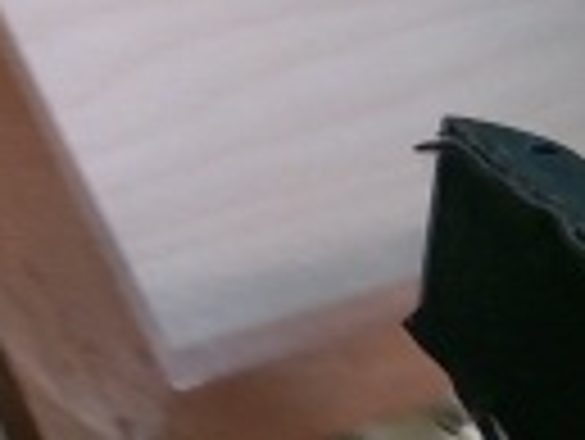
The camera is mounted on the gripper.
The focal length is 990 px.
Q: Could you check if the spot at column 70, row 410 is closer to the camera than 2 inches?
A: nope
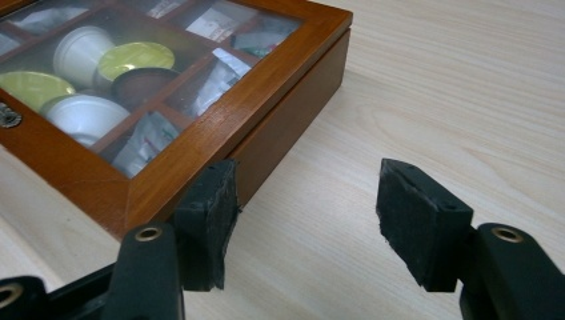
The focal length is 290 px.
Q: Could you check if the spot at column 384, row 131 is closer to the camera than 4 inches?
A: nope
